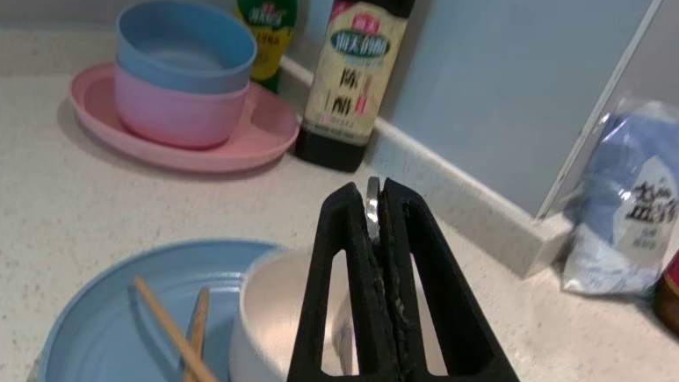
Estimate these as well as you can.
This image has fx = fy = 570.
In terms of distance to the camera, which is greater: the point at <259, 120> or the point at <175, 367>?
The point at <259, 120>.
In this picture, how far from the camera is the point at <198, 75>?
Around 17.7 in.
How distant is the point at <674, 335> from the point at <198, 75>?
Around 17.0 in.
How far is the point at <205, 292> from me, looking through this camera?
Around 12.9 in.
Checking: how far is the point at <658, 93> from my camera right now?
Around 19.3 in.
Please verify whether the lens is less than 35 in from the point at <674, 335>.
Yes.
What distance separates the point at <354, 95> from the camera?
Around 20.3 in.
